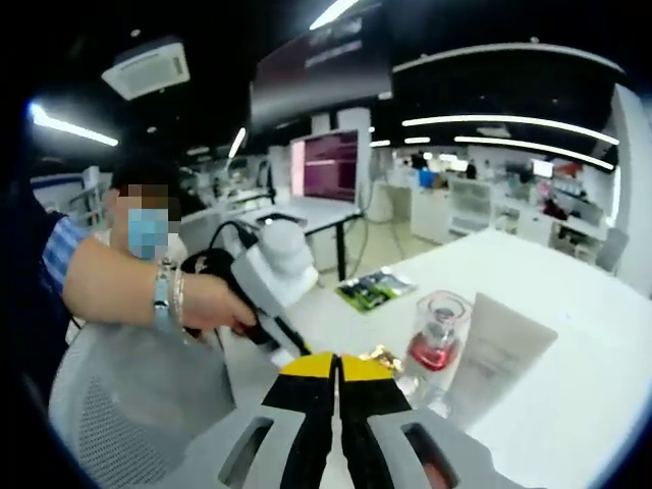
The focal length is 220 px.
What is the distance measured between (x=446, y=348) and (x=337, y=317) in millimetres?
272

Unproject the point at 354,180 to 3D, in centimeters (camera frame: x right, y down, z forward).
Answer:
(4.1, -20.9, 58.6)

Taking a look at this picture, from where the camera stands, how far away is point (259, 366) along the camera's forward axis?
281 millimetres

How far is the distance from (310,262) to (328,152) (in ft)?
1.79

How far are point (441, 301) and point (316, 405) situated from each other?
12.2 centimetres

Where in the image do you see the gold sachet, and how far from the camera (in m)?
[382, 354], 0.298 m

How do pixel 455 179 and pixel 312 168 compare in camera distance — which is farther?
pixel 455 179

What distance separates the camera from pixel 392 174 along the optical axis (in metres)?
3.25

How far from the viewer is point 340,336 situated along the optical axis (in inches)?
13.49

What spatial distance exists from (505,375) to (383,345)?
0.784 feet

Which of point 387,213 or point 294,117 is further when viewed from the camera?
point 387,213

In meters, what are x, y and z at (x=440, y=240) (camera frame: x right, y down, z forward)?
(1.343, -0.183, 2.653)

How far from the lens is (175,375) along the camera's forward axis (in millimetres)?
180

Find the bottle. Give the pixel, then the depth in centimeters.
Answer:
(436, 341), 13.9 centimeters

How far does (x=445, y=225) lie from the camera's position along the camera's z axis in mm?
2516

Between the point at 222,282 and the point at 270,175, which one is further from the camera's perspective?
the point at 270,175

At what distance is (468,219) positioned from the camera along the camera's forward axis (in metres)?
1.73

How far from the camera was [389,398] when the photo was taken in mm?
63

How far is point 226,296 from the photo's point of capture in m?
0.18

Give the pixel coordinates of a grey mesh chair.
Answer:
(132, 408)
